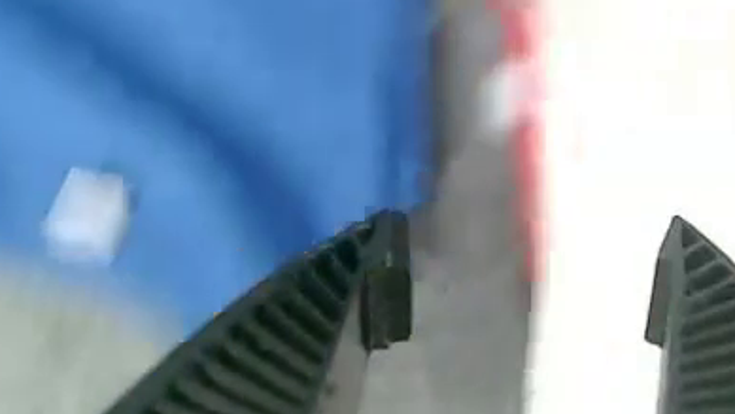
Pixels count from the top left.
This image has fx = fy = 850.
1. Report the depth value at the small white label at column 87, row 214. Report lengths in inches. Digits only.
9.1
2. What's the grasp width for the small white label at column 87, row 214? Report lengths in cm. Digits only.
2.1
